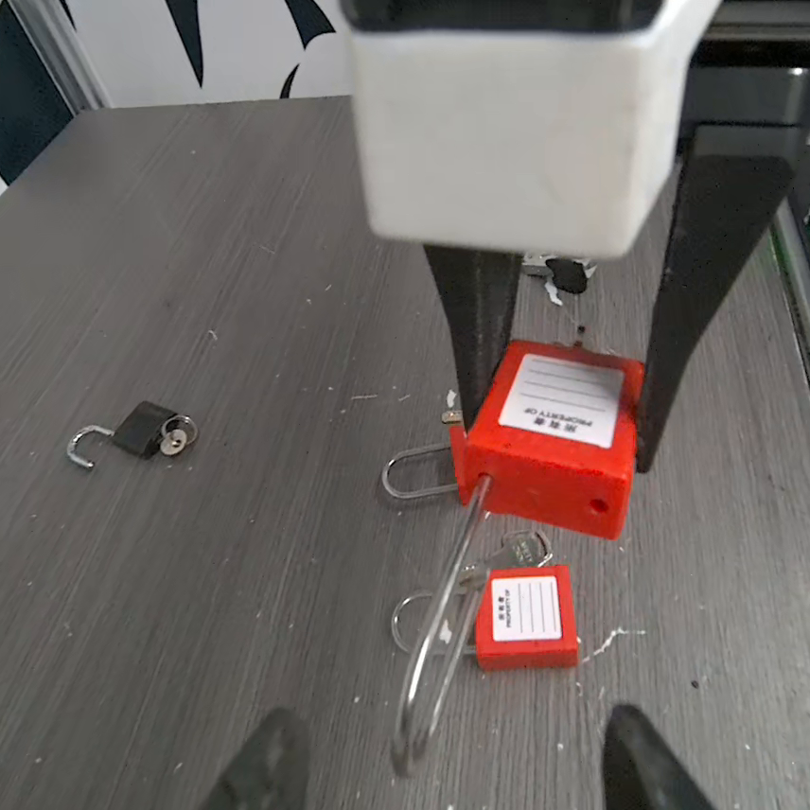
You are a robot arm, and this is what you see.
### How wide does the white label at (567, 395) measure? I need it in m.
0.027 m

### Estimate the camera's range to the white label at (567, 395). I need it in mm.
160 mm

